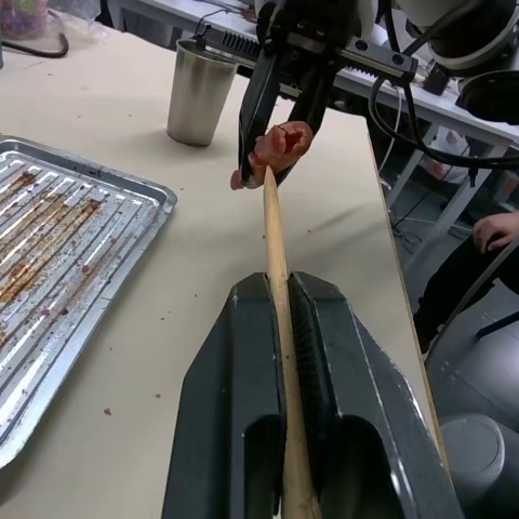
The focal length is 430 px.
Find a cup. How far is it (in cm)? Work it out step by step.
Position in the image: (203, 75)
Edge pixels: (173, 86), (223, 103)
Span in pixels = sqrt((223 - 173)^2 + (103 - 86)^2) = 53 px
Actual span: about 5.0 cm
Depth = focal length * actual span / span in pixels = 430 * 5.0 / 53 = 40.6 cm
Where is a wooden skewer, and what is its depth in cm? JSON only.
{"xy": [300, 500], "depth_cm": 6.3}
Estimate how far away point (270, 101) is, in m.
0.222
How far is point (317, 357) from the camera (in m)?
0.066
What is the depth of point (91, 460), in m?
0.162
